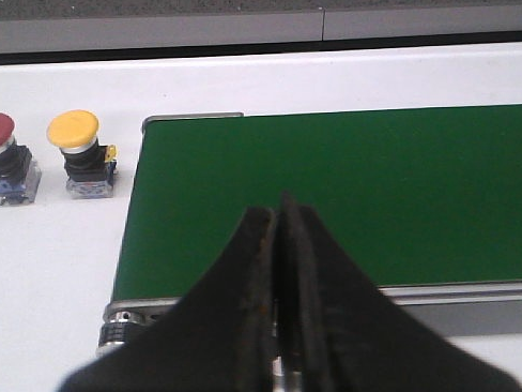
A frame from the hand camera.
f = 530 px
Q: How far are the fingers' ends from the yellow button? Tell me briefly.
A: Distance from the fingertips to the yellow button: 32.5 centimeters.
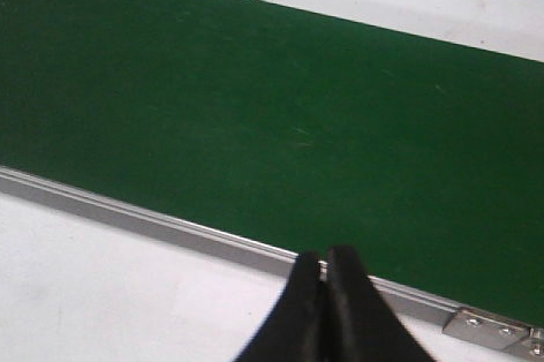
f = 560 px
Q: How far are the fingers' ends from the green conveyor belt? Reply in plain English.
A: Distance from the fingertips to the green conveyor belt: 19.5 centimeters.
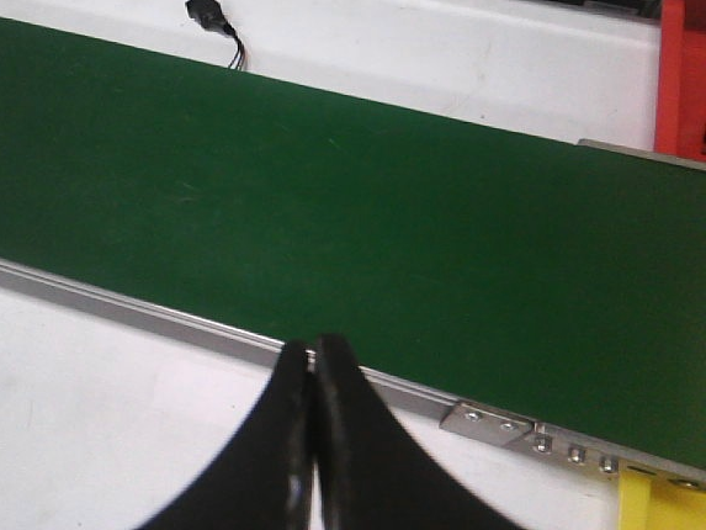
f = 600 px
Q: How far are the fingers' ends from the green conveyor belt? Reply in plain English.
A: Distance from the fingertips to the green conveyor belt: 19.6 centimeters.
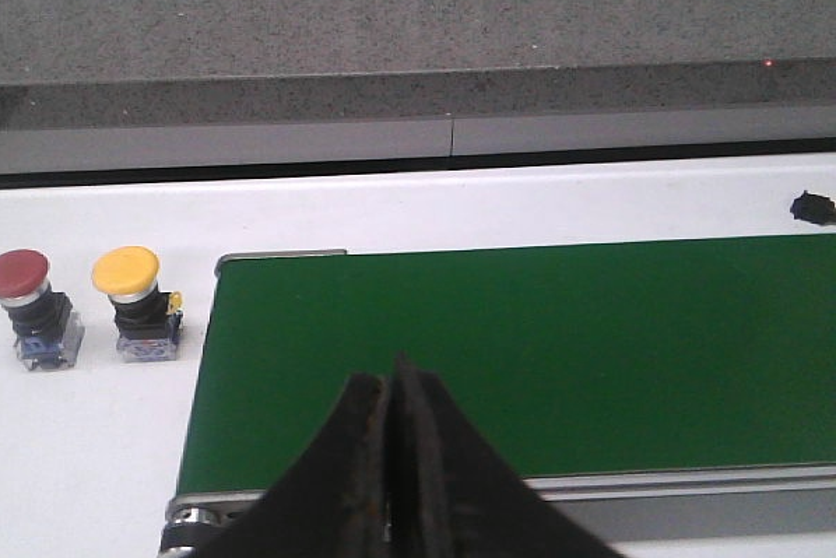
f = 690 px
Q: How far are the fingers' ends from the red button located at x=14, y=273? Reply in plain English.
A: Distance from the fingertips to the red button located at x=14, y=273: 35.9 centimeters.
